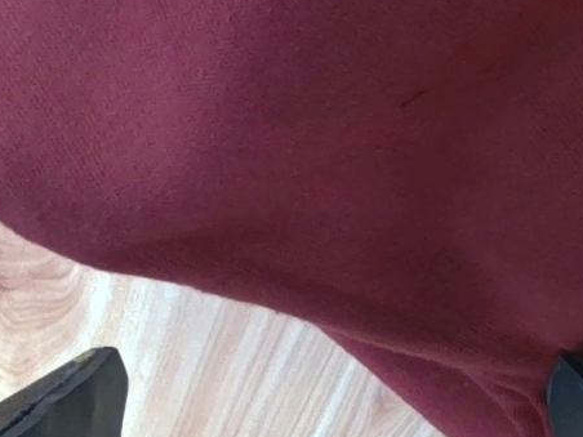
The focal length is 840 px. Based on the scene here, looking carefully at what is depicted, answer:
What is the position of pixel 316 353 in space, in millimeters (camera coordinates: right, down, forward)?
(6, 30, 182)

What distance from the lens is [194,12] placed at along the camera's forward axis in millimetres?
115

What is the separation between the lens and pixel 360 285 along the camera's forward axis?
0.446 feet

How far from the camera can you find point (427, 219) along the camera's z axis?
5.01 inches

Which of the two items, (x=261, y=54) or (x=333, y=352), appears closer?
(x=261, y=54)

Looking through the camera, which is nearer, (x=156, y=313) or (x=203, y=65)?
(x=203, y=65)

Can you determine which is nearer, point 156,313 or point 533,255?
point 533,255

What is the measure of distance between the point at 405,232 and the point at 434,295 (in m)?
0.01

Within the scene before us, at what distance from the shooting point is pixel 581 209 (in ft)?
0.38

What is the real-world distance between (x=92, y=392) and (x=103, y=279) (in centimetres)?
8.1

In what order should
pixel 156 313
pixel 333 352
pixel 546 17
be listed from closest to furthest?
1. pixel 546 17
2. pixel 333 352
3. pixel 156 313

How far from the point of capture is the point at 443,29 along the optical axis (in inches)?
4.24

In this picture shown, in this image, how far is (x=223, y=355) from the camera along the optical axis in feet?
0.65

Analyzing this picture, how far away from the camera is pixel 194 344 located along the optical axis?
0.20 m

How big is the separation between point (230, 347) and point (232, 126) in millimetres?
88

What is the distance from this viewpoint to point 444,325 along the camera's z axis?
137 mm

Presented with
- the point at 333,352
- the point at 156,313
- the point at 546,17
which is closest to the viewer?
the point at 546,17

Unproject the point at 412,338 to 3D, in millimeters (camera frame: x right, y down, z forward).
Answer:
(20, 20, 139)

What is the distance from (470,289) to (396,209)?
0.02 meters

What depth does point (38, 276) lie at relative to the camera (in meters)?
0.22

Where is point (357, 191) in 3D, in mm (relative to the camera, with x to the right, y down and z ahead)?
(10, -4, 125)

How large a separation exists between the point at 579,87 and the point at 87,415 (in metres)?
0.09
